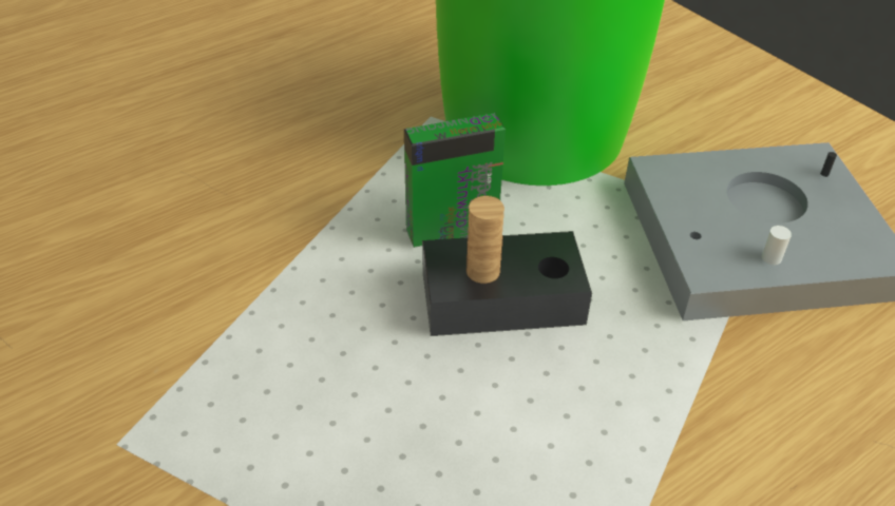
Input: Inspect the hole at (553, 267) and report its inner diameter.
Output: About 0.015 meters.
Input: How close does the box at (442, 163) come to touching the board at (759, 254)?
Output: About 0.079 meters.
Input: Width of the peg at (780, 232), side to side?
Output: About 0.010 meters.
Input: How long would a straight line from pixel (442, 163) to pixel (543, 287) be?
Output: About 0.079 meters.
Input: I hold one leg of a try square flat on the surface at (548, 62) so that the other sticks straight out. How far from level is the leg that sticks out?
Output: About 2 degrees.
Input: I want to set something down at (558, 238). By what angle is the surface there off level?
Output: About 0 degrees.
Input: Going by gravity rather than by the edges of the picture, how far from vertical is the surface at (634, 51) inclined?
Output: About 2 degrees.
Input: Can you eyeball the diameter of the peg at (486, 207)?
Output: About 0.016 meters.
